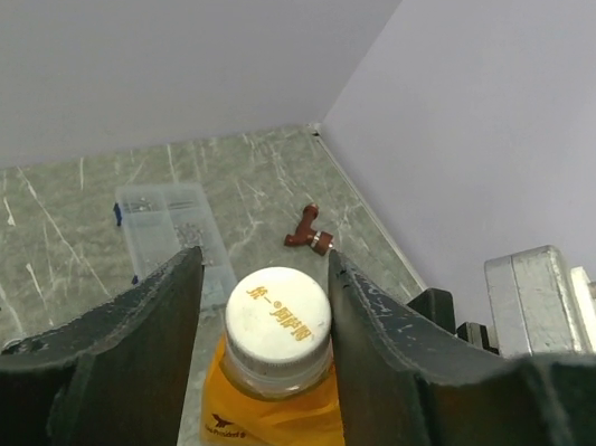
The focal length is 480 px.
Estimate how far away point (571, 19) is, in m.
0.673
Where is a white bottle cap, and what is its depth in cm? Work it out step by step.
Position in the image: (277, 320)
Endpoints: (274, 267), (283, 388)
Span in pixels = √((283 - 274)² + (388 - 267)²) = 121 px
Physical span ≈ 3.3 cm
Depth = focal length × physical span / span in pixels = 480 × 3.3 / 121 = 13.1 cm
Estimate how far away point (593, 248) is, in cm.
71.2
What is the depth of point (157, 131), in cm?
81.2
